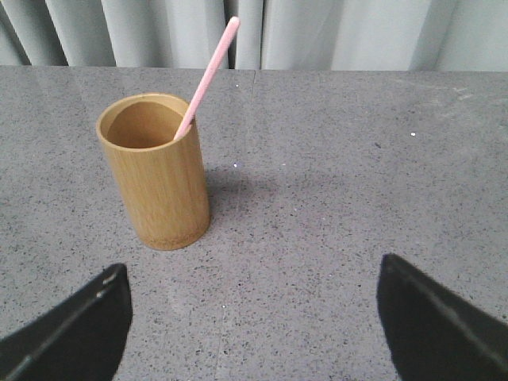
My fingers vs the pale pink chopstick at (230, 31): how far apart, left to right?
Left 0.018 m
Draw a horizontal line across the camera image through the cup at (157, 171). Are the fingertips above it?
No
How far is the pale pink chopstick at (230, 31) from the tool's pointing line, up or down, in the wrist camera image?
Up 0.073 m
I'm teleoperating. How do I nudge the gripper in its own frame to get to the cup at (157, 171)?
Left 0.078 m; down 0.029 m; forward 0.190 m
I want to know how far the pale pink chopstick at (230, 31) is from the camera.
0.255 m
